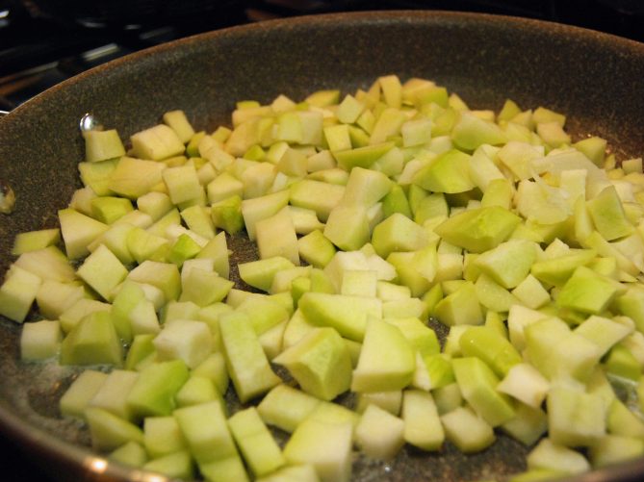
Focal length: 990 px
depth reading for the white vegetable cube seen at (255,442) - 0.304 m
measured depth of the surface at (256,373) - 0.328 m
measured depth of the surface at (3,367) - 0.344 m
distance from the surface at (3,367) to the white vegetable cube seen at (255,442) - 0.102 m
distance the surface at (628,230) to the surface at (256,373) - 0.149 m
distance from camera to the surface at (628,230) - 0.369 m
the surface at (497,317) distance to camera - 0.350 m
